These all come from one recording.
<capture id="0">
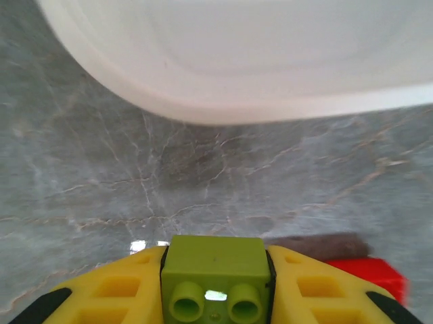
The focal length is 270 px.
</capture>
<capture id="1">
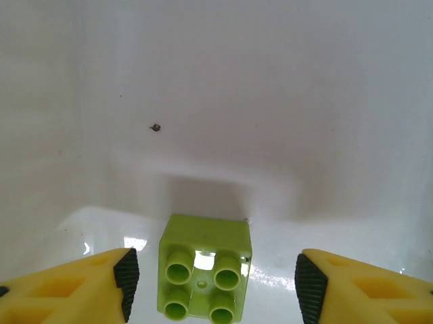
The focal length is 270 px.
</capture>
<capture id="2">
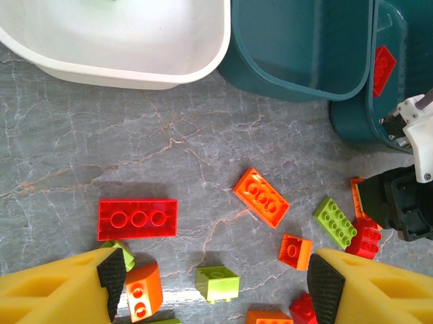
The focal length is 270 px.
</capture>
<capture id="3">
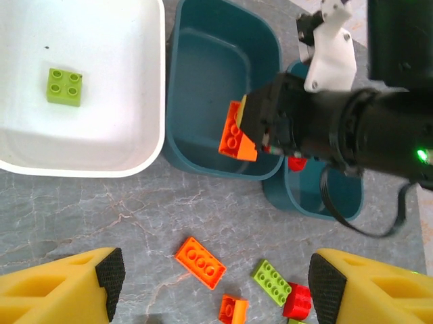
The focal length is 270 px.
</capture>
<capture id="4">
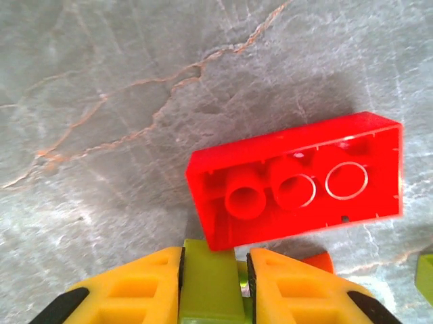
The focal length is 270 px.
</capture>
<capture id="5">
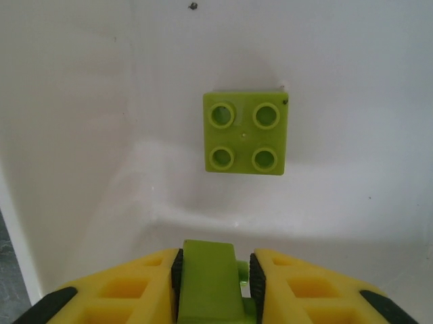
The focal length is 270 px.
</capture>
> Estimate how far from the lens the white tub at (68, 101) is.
0.089 metres
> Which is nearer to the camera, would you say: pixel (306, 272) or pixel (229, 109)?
Pixel (306, 272)
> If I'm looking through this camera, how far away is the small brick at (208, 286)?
0.085 metres
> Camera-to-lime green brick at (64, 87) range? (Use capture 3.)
0.282 metres
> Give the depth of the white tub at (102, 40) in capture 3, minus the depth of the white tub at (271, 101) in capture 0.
0.259 metres
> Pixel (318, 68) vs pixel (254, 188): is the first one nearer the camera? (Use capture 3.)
Yep
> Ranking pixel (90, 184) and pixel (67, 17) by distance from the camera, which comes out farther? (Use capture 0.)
Pixel (90, 184)
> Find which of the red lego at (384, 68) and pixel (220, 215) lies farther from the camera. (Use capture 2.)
The red lego at (384, 68)
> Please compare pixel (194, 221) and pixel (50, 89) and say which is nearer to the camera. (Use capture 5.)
Pixel (50, 89)
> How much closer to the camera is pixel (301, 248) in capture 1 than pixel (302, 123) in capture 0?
0.031 metres
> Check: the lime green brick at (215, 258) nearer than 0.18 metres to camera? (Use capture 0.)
Yep
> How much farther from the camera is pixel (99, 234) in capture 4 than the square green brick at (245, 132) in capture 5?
0.020 metres
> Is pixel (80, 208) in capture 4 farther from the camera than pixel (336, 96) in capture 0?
Yep
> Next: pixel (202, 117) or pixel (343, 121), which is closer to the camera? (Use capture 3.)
Pixel (343, 121)
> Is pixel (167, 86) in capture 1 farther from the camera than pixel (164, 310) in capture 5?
Yep
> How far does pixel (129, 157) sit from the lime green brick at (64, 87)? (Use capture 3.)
0.101 metres
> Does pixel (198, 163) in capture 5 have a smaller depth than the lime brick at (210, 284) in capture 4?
Nope
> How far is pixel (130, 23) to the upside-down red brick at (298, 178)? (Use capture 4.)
0.076 metres
